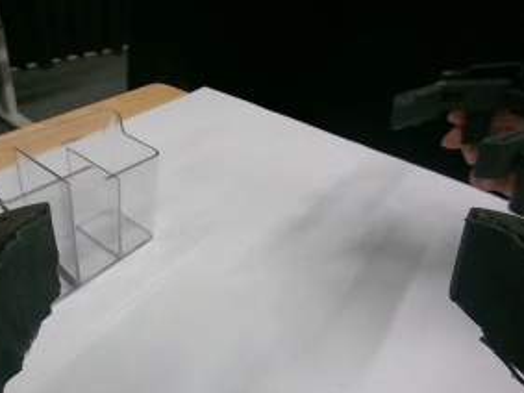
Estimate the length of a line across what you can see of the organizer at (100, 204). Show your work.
Actual size ~ 11.5 cm
Edges: (45, 129), (90, 278)
Apparent size = sqrt((90 - 45)**2 + (278 - 129)**2) = 156 px
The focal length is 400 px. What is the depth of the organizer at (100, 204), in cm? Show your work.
Depth = focal length * actual size / apparent size = 400 * 11.5 / 156 = 29.5 cm
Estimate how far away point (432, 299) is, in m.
0.340
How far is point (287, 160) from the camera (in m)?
0.501
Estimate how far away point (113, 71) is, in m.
2.348
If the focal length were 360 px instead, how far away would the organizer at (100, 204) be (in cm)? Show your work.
Depth = focal length * actual size / apparent size = 360 * 11.5 / 156 = 26.5 cm
